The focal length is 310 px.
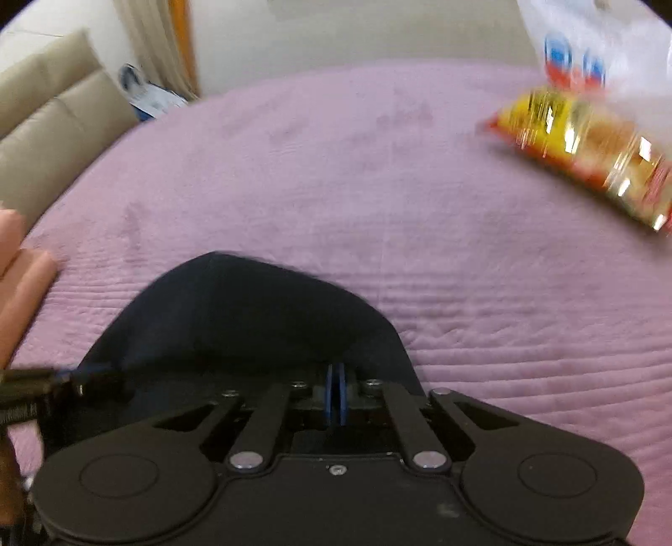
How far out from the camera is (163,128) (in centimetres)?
72.8

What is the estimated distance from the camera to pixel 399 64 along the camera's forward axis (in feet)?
2.083

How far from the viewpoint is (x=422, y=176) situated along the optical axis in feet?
0.969

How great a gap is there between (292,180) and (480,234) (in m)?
0.215

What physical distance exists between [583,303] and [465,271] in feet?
0.317

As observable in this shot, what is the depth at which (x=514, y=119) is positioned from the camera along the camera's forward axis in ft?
0.844

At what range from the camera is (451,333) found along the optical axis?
188 millimetres

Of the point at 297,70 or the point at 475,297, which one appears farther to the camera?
the point at 297,70

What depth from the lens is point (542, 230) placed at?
22.3cm

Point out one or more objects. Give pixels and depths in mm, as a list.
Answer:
- snack packet [588,156]: 210 mm

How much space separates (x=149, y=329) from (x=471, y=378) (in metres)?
0.209

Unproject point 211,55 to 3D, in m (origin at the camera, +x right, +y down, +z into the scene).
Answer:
(-0.663, -1.256, 1.193)

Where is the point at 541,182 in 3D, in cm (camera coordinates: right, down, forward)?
(21.2, -11.5, 26.0)

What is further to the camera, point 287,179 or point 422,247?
point 287,179

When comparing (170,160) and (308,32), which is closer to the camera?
(170,160)

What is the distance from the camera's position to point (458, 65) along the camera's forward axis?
22.90 inches

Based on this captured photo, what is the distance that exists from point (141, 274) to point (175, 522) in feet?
1.082

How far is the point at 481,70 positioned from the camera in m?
0.537
